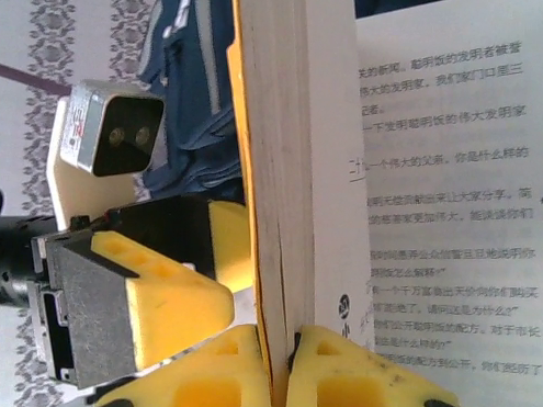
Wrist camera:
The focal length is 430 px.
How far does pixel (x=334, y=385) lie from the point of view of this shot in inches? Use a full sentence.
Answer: The estimated depth of pixel (x=334, y=385) from the camera is 2.8 inches.
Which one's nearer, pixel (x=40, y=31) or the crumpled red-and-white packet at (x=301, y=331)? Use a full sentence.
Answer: No crumpled red-and-white packet in view, so I can't say.
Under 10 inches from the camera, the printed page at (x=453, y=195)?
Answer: Yes
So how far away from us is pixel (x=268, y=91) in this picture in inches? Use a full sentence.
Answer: Measured from the camera, pixel (x=268, y=91) is 3.0 inches away.
